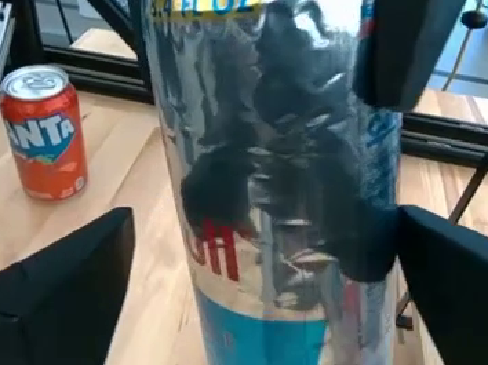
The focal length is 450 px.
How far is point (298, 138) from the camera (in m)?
0.077
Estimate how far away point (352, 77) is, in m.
0.076
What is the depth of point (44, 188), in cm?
42.6
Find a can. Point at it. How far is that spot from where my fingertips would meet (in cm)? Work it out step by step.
Where the fingertips would meet: pixel (271, 221), depth ≈ 10.9 cm
Can: pixel (39, 94), depth ≈ 37.6 cm
Ahead = object depth − fingertip depth = 37.6 − 10.9 = 26.7 cm
Right of the fingertips ≈ -17.0 cm
Down from the fingertips ≈ -6.2 cm
Straight-line distance = √(ahead² + right² + down²) = √(26.7² + (-17.0)² + (-6.2)²) = 32.3 cm
